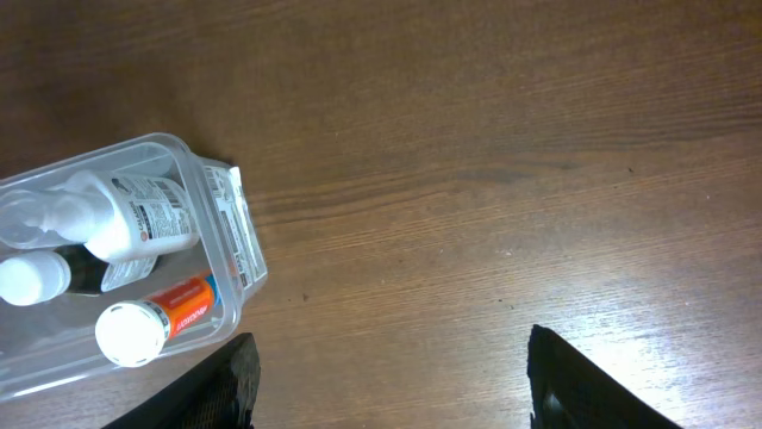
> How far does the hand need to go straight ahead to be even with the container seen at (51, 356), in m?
0.190 metres
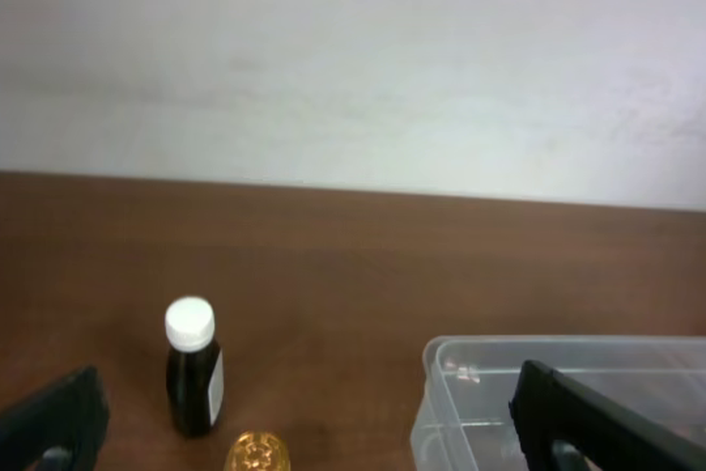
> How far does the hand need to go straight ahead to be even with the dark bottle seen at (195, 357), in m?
0.138 metres
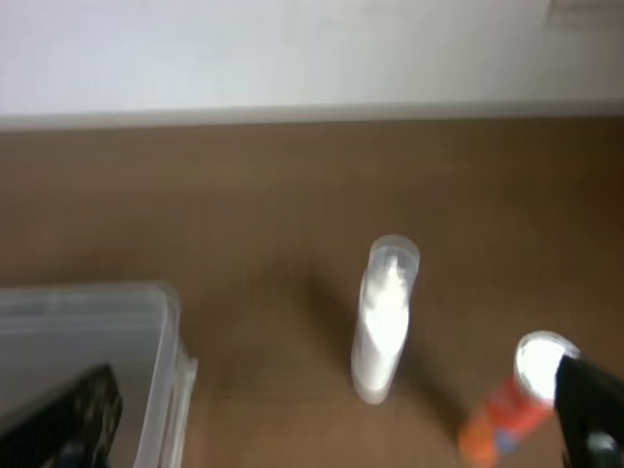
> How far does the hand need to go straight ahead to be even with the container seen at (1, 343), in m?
0.217 metres
